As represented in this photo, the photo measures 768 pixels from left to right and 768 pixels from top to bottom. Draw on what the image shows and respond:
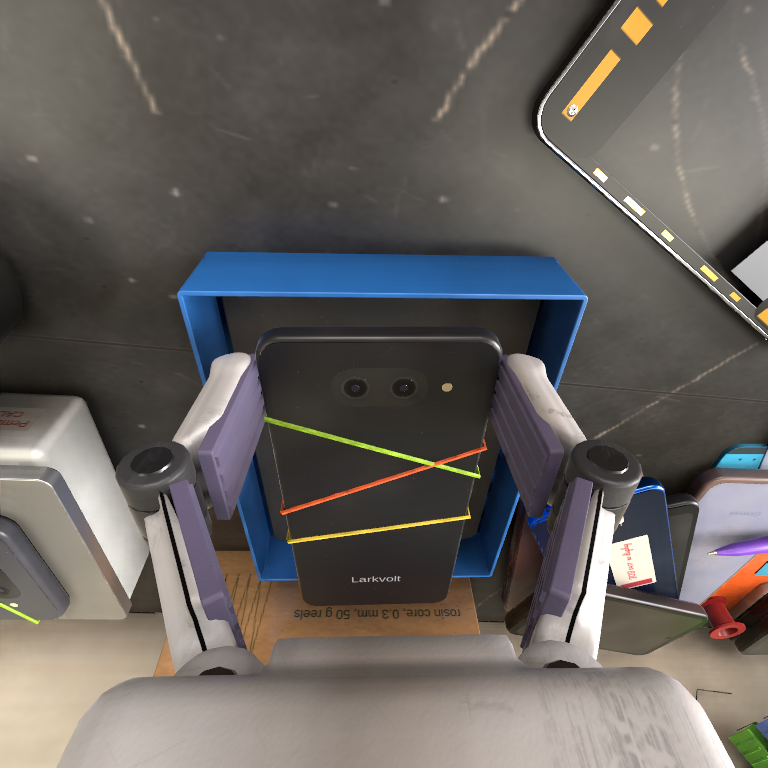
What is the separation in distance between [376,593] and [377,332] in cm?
14.7

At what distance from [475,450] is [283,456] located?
0.220ft

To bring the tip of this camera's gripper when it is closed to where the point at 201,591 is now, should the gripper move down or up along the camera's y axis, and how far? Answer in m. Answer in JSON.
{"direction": "down", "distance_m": 0.029}

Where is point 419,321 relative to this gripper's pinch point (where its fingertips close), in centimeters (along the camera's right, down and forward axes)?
(1.5, -2.8, 2.9)

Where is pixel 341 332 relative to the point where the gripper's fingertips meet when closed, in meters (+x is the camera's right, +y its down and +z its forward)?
(-0.011, -0.020, -0.009)

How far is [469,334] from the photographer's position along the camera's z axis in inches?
5.03

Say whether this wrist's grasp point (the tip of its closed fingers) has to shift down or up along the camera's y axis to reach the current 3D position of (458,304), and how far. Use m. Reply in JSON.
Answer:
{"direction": "up", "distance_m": 0.034}

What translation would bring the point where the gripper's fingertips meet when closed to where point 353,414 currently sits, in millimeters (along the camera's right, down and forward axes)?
(-9, 5, 6)

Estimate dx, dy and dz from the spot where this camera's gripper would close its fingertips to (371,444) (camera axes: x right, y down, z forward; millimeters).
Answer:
(-3, 16, 15)

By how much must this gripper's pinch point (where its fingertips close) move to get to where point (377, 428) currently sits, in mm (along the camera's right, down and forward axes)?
(-1, 10, 11)

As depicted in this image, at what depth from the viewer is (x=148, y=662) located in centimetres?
29.6

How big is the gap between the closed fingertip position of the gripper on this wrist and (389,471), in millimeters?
36

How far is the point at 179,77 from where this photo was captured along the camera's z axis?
0.125m

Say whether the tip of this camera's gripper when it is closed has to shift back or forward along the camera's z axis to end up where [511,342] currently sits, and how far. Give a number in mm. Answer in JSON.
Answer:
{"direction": "forward", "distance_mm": 36}

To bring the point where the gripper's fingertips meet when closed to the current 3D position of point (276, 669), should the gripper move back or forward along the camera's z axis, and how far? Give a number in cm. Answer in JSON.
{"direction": "back", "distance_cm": 8.2}

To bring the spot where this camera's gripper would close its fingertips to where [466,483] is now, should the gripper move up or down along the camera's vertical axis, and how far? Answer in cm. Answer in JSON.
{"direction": "down", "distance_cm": 3.3}

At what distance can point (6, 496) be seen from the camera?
0.542 ft

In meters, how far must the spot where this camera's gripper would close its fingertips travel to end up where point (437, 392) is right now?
0.018

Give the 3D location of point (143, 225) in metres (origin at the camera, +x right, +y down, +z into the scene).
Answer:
(-0.082, -0.054, 0.150)

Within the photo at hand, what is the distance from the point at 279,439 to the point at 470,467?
69 mm
